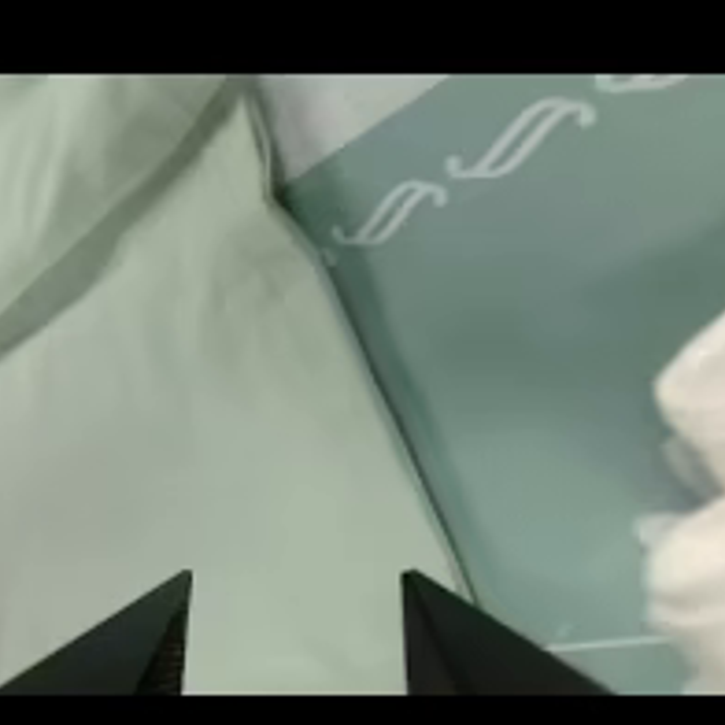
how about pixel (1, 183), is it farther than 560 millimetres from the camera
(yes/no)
No
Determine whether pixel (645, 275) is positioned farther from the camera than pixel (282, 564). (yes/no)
No
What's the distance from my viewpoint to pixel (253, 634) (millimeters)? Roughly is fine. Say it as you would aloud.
Two hundred ninety millimetres
